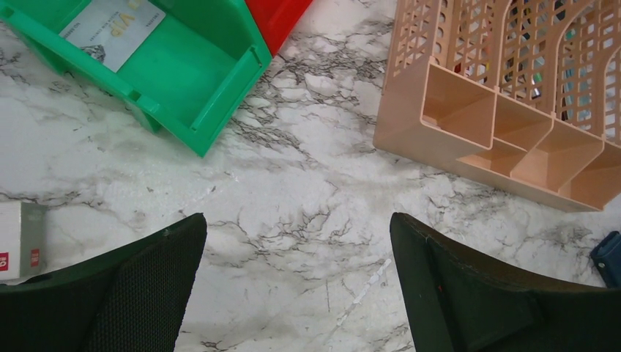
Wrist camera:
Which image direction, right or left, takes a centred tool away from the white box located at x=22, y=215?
right
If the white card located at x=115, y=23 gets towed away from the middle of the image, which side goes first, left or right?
left
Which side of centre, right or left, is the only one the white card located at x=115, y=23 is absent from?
right
